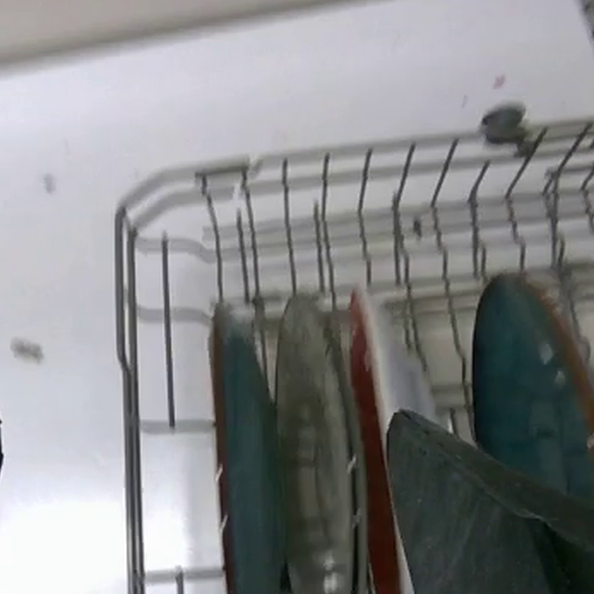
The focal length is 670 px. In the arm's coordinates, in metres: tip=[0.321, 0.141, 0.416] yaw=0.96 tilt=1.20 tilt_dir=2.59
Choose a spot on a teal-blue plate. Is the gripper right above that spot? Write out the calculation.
Teal-blue plate: pixel (249, 490)
Spot straight below the gripper: (264, 498)
Offset right in the image ~ -0.006 m
Offset up in the image ~ 0.004 m
Image right, in the arm's axes = (cos(yaw), sin(yaw)) = (cos(0.96), sin(0.96)) = (0.574, 0.819)
Image up, in the arm's axes = (-sin(yaw), cos(yaw)) = (-0.819, 0.574)
Move = offset right * image right + offset up * image up = -0.006 * (0.574, 0.819) + 0.004 * (-0.819, 0.574) = (-0.007, -0.003) m
New position = tip + move = (0.321, 0.141) + (-0.007, -0.003) = (0.314, 0.138) m
Length of the move = sqrt((-0.007)**2 + (-0.003)**2) = 0.008 m
Lined up (within 0.02 m)? 0.008 < 0.02, so yes
